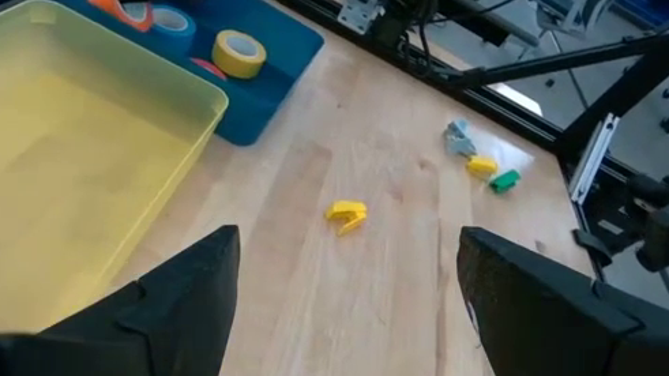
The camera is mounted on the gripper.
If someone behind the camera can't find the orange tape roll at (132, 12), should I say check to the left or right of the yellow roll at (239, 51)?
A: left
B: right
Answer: A: left
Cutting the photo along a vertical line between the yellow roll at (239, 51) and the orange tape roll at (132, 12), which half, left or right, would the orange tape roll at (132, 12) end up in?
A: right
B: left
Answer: B: left
